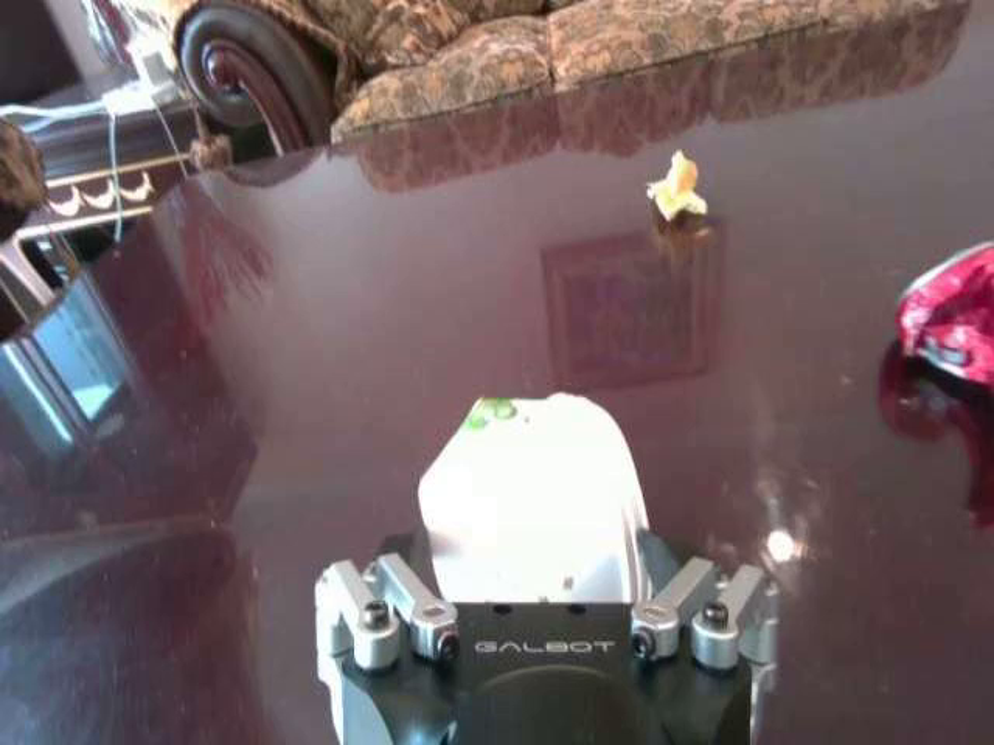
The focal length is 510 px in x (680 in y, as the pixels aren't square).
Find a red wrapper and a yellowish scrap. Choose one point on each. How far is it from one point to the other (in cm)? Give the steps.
Red wrapper: at (948, 306), depth ~ 29.4 cm
Yellowish scrap: at (674, 194), depth ~ 47.2 cm
Offset in the image plane ~ 14.0 cm
Depth offset = 47.2 - 29.4 = 17.8 cm
Straight-line distance = sqrt(offset in the image plane**2 + depth offset**2) = sqrt(14.0**2 + 17.8**2) = 22.6 cm
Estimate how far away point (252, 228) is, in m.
0.657
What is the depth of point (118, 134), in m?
1.329
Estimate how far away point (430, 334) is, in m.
0.430
